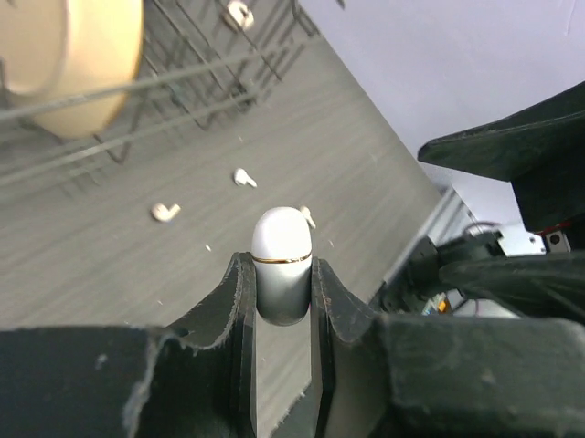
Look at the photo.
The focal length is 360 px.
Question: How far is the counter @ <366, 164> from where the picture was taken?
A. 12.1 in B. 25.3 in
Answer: B. 25.3 in

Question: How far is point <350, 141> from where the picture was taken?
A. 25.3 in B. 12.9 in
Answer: A. 25.3 in

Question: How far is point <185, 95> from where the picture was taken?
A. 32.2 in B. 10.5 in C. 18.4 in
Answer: C. 18.4 in

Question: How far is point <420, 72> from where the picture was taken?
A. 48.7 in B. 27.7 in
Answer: B. 27.7 in

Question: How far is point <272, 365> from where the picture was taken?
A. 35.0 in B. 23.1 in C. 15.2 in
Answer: C. 15.2 in

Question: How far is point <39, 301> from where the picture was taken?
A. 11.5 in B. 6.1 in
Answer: A. 11.5 in

